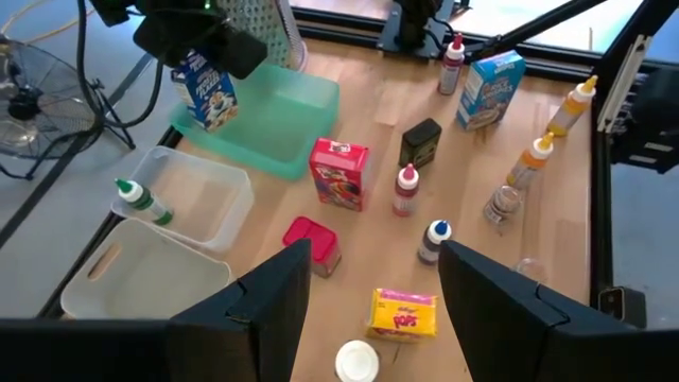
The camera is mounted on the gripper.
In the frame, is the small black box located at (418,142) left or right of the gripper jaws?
right
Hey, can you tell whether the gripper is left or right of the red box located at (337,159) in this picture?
right
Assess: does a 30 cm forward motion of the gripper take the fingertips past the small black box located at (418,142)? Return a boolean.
false
